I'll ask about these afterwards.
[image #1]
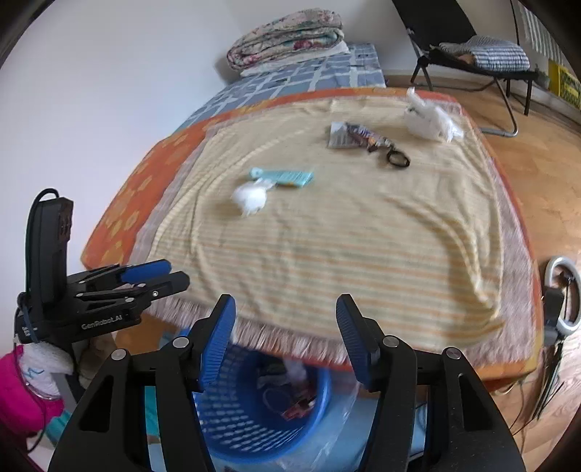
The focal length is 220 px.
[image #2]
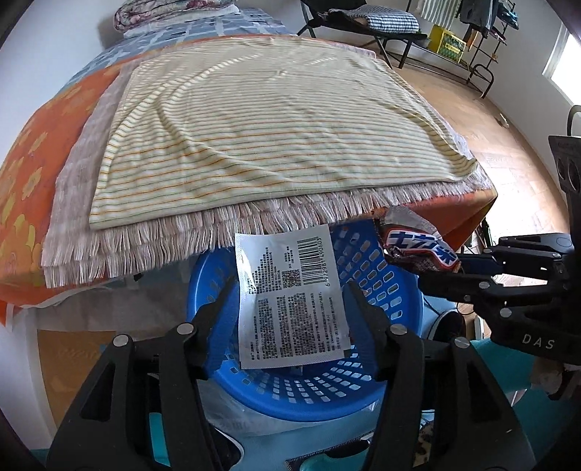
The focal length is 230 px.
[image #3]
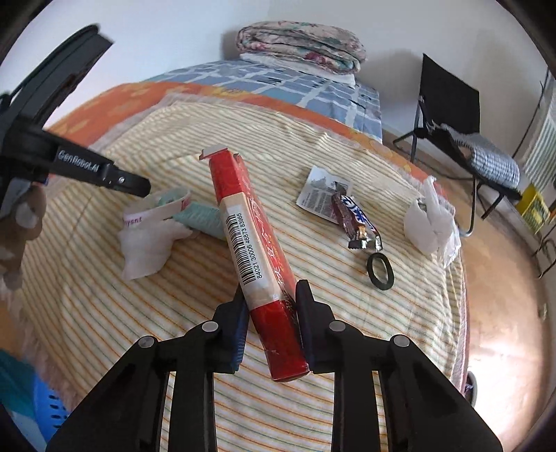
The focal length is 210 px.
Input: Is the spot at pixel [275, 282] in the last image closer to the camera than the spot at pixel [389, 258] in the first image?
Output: yes
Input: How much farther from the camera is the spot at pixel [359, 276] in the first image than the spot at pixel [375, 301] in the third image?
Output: 3.6 centimeters
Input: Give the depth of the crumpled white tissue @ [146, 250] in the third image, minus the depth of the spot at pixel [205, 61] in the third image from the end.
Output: -86.7 centimeters
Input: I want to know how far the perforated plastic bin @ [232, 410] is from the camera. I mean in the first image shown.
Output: 34.3 centimeters
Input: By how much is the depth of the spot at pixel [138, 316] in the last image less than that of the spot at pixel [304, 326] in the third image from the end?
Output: 7.2 centimeters
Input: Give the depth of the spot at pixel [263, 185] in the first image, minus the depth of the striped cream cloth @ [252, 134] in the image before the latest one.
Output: 8.9 centimeters
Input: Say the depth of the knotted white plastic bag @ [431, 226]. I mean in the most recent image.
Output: 20.7 centimeters
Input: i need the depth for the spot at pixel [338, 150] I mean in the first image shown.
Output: 33.0 centimeters
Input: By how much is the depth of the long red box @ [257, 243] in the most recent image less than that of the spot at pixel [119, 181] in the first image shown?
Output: 64.0 centimeters
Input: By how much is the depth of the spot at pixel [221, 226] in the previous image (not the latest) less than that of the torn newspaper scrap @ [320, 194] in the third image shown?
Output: 6.8 centimeters
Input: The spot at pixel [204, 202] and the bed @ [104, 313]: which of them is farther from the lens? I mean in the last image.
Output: the spot at pixel [204, 202]
